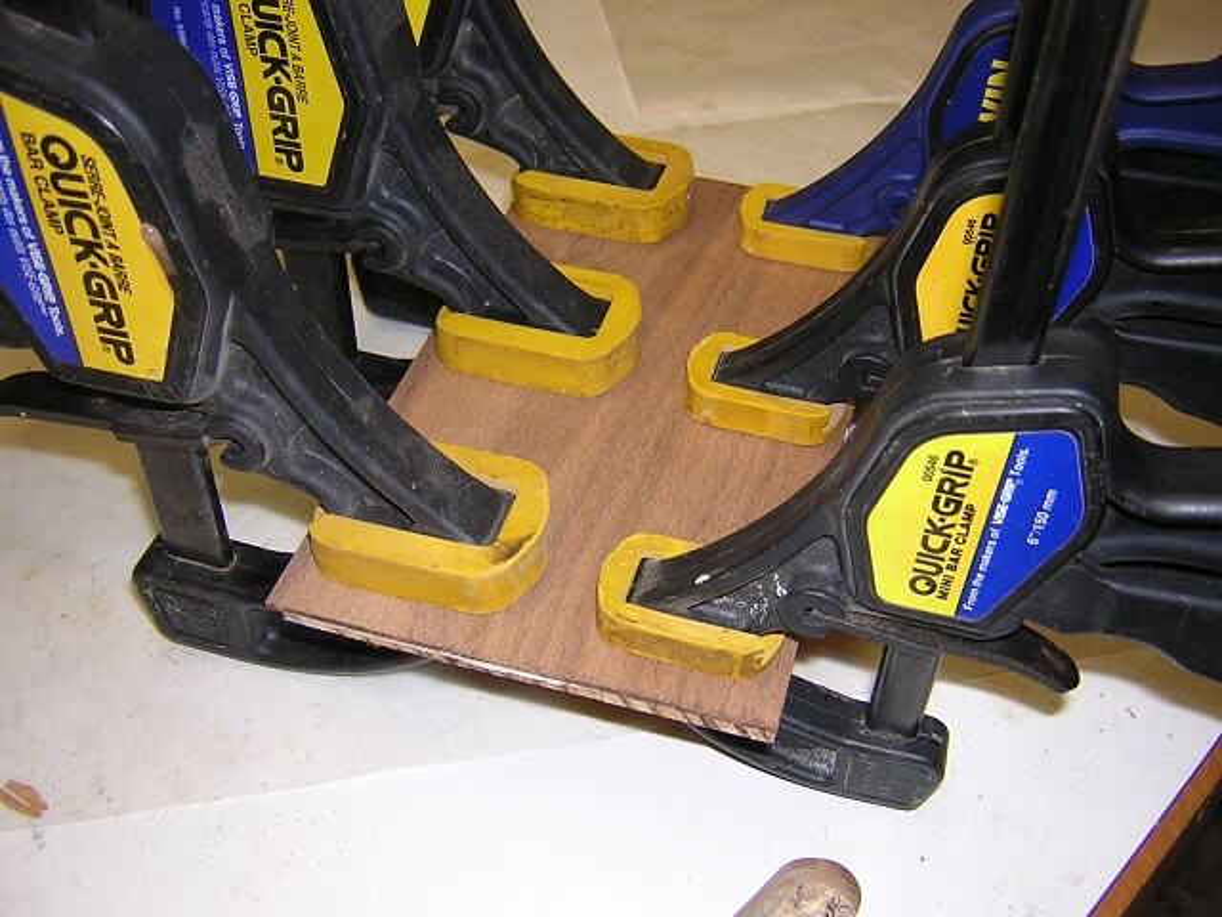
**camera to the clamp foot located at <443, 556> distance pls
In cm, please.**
Around 40.4 cm.

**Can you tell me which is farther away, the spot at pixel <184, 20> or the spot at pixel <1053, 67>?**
It's the spot at pixel <184, 20>.

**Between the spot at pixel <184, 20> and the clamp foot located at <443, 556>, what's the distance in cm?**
Close to 12.2 cm.

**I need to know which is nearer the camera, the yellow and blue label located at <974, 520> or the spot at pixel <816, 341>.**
The yellow and blue label located at <974, 520> is nearer.

